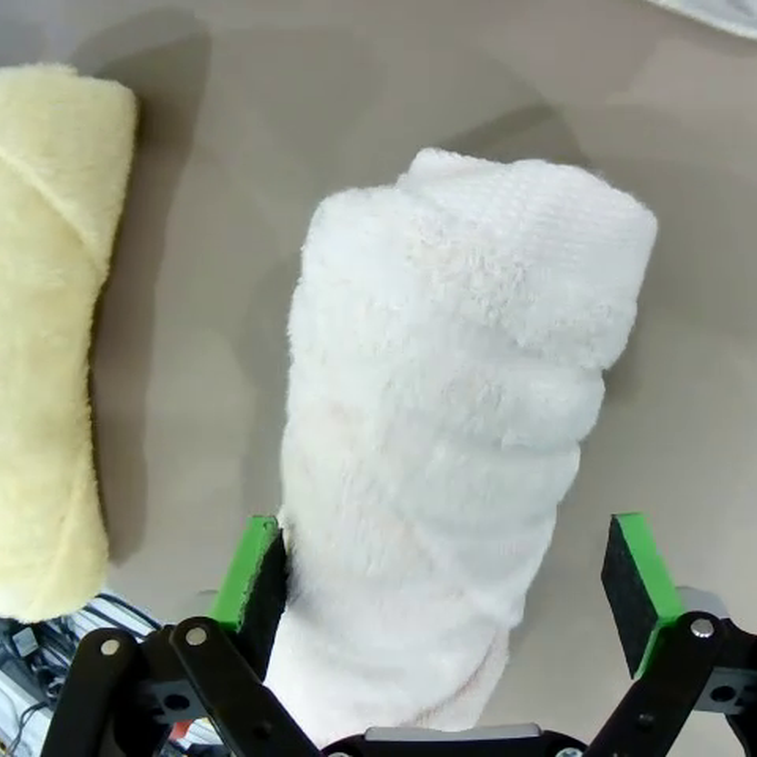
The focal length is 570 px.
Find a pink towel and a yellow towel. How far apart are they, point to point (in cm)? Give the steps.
Pink towel: pixel (454, 428), depth: about 10.9 cm
Yellow towel: pixel (29, 331), depth: about 14.4 cm
Difference across the image: about 13.6 cm
Depth difference = 14.4 - 10.9 = 3.5 cm
Straight-line distance = sqrt(difference across the image^2 + depth difference^2) = sqrt(13.6^2 + 3.5^2) = 14.0 cm
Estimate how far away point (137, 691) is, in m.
0.084
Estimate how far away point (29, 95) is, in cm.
11.4
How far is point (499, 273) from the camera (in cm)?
9.8
